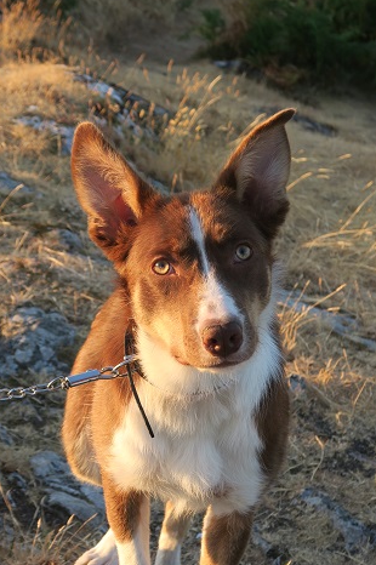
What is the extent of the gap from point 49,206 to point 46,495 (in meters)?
2.69

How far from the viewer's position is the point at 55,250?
5538 millimetres

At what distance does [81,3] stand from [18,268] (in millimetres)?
7901

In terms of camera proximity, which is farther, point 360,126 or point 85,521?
point 360,126

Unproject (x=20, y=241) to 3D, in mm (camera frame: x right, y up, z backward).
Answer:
(-1053, 255, -5433)

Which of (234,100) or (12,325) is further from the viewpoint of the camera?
(234,100)

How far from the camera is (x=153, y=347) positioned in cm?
265

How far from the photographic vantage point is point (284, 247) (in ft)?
21.5

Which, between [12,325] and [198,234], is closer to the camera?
[198,234]

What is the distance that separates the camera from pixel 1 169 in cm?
633

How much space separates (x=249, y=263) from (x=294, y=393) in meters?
2.39

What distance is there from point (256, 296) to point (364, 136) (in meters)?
7.91

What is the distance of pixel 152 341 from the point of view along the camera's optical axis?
2.64 m

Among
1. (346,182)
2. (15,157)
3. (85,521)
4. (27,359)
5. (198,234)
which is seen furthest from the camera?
(346,182)

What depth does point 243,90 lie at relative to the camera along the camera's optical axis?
10857 millimetres

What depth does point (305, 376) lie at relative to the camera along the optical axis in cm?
491

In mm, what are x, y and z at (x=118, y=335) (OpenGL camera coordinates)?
(-237, -179, -2953)

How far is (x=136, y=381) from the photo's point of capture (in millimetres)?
2702

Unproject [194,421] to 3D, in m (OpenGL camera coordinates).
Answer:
(0.02, -0.42, -2.61)

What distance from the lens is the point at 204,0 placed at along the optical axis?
1412 cm

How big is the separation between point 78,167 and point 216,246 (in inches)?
21.4

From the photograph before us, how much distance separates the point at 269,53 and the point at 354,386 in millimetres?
7480

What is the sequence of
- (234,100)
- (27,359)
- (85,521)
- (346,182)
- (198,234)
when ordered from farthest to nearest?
(234,100)
(346,182)
(27,359)
(85,521)
(198,234)
